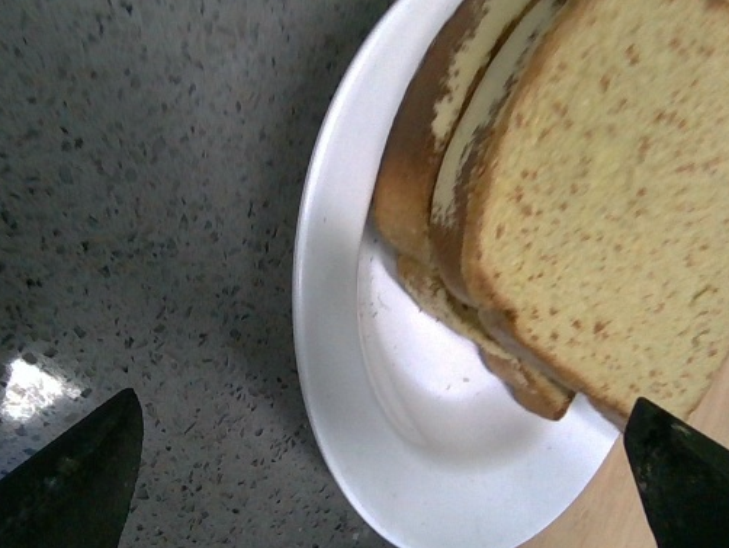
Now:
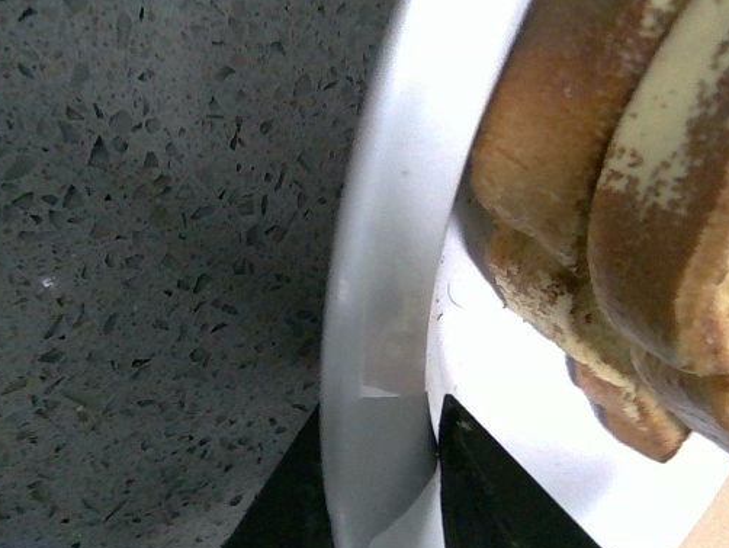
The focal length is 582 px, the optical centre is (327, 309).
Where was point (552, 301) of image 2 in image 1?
[435, 294]
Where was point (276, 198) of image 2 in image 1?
[269, 246]
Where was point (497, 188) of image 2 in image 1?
[387, 229]
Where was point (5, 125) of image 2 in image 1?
[136, 215]
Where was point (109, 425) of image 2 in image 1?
[183, 377]
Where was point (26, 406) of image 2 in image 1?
[141, 362]
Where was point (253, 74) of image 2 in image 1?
[253, 182]
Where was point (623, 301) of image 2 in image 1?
[447, 277]
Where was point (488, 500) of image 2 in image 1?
on the gripper
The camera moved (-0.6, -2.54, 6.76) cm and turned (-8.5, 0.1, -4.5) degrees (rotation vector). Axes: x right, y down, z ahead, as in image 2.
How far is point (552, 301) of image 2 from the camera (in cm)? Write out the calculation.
In image 1: (435, 294)
Lens distortion: small
Without the rotation = (435, 294) rotated by (8.5, -0.1, 4.5) degrees = (440, 215)
Parallax in x = 440 - 552 = -112 px
Pixels from centre = 440 - 327 = 113 px
Depth = (focal length × move right - pixels from centre × move ahead) / parallax = (582 × (-0.6) - 113 × 6.76) / (-112) = (-349.2 - 763.88) / (-112) = -1113.08 / (-112) = 9.9 cm
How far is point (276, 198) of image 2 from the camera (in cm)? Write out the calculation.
In image 1: (269, 246)
Lens distortion: small
Without the rotation = (269, 246) rotated by (8.5, -0.1, 4.5) degrees = (275, 152)
Parallax in y = 152 - 198 = -46 px
Pixels from centre = 152 - 309 = -157 px
Depth = (focal length × move down - pixels from centre × move ahead) / parallax = (582 × (-2.54) - (-157) × 6.76) / (-46) = (-1478.28 - (-1061.32)) / (-46) = -416.96 / (-46) = 9.1 cm
